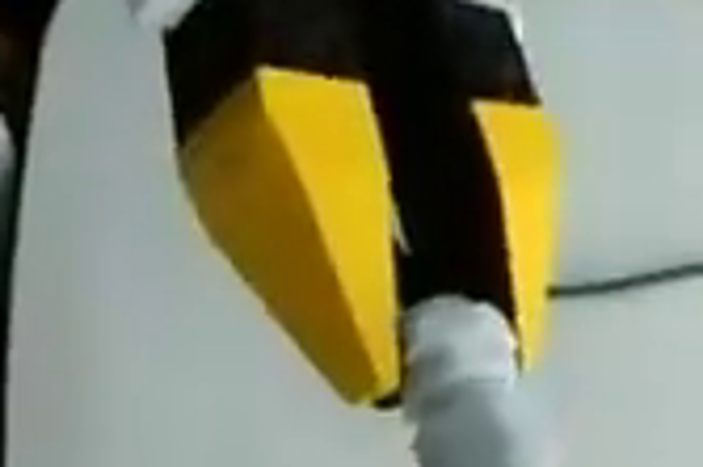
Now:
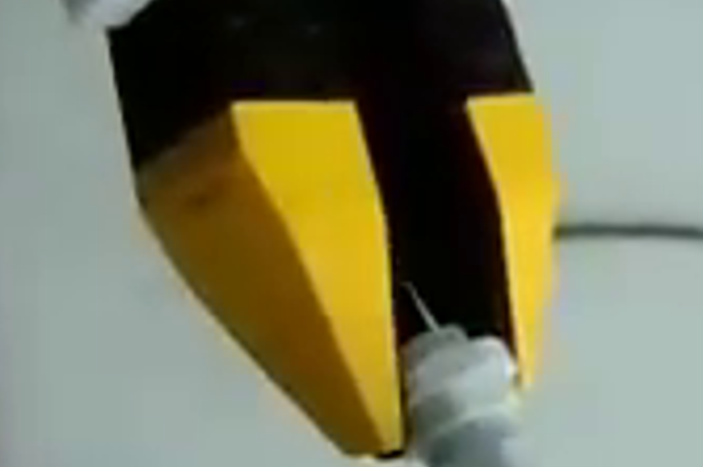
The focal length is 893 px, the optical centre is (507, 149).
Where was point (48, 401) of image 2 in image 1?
[73, 441]
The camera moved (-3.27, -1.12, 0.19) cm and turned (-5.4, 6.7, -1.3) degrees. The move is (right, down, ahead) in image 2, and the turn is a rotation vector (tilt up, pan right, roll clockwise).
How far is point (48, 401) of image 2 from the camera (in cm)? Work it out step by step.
Match in image 1: (73, 441)
Lens distortion: too large to triangulate
Depth ≈ 26.6 cm
